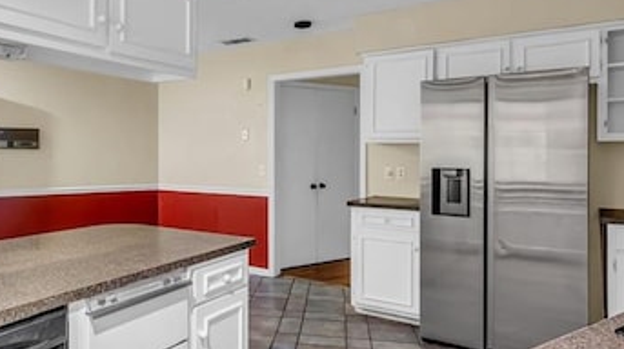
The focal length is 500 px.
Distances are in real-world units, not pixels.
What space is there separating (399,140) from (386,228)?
70cm

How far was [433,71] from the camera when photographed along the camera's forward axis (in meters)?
3.96

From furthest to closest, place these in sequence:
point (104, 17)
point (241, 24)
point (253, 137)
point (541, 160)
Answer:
point (253, 137)
point (241, 24)
point (541, 160)
point (104, 17)

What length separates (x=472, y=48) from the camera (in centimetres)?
384

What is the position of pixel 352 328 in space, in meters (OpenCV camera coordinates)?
(0.26, 1.13, 3.84)

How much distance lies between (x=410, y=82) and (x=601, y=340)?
3.10 meters

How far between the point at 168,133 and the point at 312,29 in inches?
84.1

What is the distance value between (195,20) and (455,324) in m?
2.56

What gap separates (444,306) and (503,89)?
1.46 metres

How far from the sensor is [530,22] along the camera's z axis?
147 inches

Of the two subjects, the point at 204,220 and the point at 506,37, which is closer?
the point at 506,37

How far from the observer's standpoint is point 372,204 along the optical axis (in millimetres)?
4000

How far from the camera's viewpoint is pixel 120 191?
5384 mm

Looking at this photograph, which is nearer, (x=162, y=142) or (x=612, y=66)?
(x=612, y=66)

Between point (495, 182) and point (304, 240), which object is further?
point (304, 240)

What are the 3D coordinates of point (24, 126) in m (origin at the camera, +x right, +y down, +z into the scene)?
(-2.77, -0.46, 4.46)

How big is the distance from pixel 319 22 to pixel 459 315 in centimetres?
262

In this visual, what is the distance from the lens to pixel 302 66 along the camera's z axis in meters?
4.94

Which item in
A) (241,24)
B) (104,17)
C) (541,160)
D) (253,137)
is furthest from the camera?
(253,137)

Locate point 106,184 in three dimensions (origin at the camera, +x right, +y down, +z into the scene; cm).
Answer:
(-227, 11, 523)

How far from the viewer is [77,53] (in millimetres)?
1813

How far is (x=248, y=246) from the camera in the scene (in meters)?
2.23

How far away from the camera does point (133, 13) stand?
2019 mm
